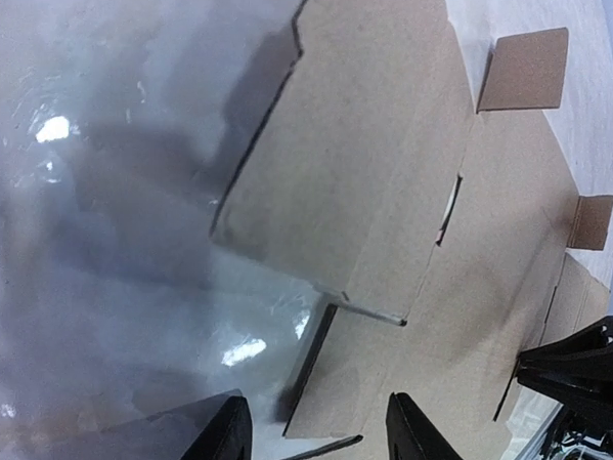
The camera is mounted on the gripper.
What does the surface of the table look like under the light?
It looks smooth and shiny, with bright spots of reflected light.
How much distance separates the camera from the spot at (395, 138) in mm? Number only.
114
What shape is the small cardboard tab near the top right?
Roughly a square
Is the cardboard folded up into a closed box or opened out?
The cardboard is opened out mostly flat, not folded into a closed box.
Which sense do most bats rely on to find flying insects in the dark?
They mostly use hearing, listening for the echoes of their own calls.
